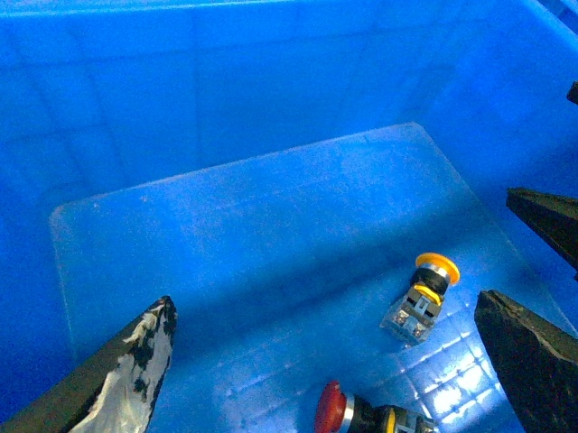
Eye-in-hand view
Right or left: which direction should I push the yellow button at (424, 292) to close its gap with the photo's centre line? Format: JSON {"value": "left"}
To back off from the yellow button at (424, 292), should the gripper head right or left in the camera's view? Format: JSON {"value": "left"}
